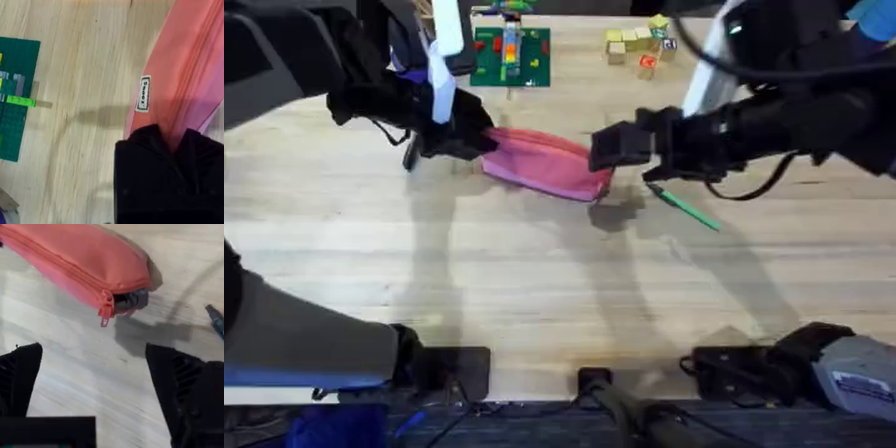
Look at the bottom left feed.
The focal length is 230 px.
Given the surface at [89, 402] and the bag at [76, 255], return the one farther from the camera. surface at [89, 402]
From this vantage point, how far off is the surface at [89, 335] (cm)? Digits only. 34.5
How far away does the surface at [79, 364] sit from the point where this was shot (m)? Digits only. 0.366
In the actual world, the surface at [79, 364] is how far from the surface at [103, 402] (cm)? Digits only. 7.2
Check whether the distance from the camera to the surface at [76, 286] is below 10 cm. no
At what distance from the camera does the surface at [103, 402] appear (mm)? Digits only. 363
